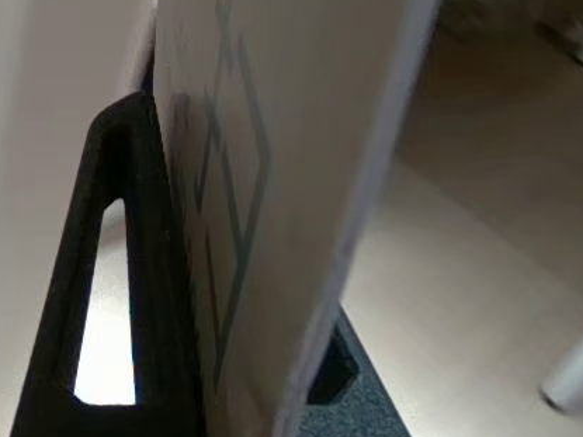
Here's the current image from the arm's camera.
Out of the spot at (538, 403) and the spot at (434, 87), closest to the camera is the spot at (538, 403).
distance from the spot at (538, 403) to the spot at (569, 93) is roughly 0.91 m
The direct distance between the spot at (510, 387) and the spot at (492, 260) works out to 0.26 m.
